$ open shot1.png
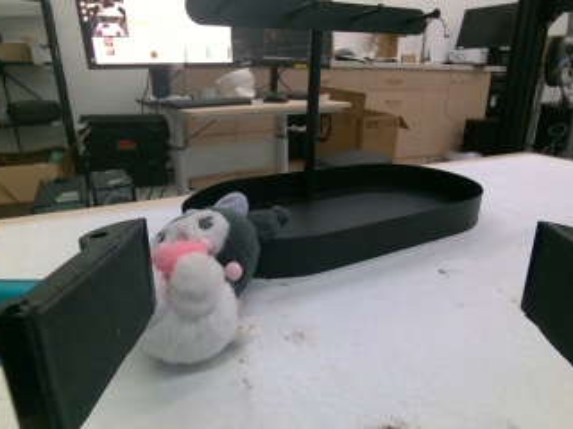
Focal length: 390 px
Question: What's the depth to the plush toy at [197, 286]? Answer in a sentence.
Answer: As far as I can tell, the plush toy at [197, 286] is 6.4 in from the camera.

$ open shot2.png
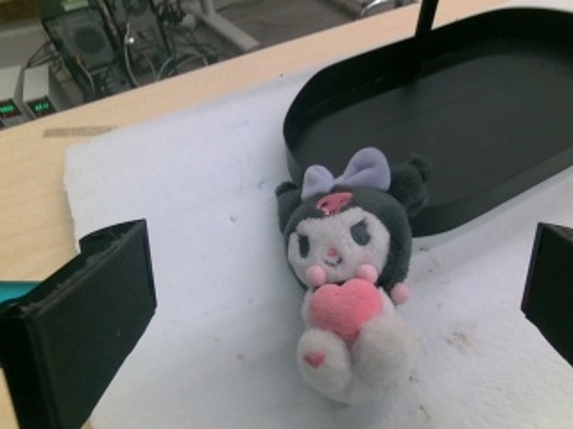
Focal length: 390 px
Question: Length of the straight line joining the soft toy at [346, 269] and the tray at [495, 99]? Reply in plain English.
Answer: Straight-line distance, the soft toy at [346, 269] to the tray at [495, 99]: 8.9 in.

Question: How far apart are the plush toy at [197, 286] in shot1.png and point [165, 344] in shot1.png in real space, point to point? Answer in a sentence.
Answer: From the plush toy at [197, 286] in shot1.png to point [165, 344] in shot1.png it is 1.2 in.

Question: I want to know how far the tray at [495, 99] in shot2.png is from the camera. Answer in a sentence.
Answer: The distance between the lens and the tray at [495, 99] in shot2.png is 11.9 in.

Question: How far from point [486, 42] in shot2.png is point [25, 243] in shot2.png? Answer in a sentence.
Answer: As the crow flies, point [25, 243] in shot2.png to point [486, 42] in shot2.png is 16.2 in.

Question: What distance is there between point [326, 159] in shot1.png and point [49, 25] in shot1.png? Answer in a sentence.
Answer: distance from point [326, 159] in shot1.png to point [49, 25] in shot1.png is roughly 76.5 in

